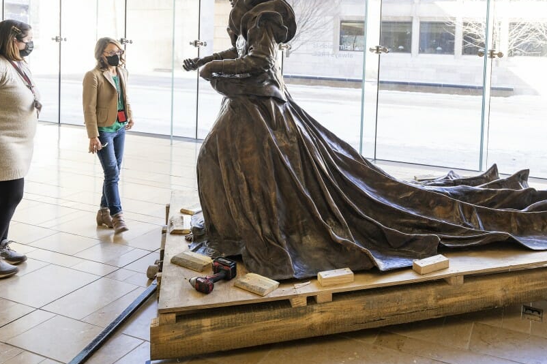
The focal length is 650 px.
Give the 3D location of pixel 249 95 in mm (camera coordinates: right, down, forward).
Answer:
(-135, -500, 3707)

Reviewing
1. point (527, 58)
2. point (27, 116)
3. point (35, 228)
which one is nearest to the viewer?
point (27, 116)

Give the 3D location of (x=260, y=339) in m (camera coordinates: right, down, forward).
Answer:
(-0.06, 0.75, 3.11)

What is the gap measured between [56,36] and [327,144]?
956 centimetres

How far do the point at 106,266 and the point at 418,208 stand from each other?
207cm

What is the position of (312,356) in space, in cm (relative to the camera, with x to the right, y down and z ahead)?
(18, 83, 310)

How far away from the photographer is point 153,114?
1290 centimetres

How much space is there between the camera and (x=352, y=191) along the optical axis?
386 cm

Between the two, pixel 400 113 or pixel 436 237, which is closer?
pixel 436 237

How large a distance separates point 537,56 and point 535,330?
5.50 m

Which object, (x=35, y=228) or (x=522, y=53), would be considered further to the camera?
(x=522, y=53)

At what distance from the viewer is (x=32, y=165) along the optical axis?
772cm

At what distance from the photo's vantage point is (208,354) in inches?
123

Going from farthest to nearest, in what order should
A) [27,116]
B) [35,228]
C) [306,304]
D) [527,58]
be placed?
[527,58] > [35,228] > [27,116] > [306,304]

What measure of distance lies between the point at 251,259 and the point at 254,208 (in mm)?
296

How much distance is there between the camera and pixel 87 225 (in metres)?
5.27

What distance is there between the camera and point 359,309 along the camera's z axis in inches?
127

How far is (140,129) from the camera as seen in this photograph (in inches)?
460

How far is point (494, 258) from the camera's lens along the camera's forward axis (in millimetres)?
3585

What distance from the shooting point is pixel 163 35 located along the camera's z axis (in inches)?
440

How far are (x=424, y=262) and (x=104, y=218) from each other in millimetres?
2792

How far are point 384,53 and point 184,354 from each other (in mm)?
6650

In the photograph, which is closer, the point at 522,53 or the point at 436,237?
the point at 436,237
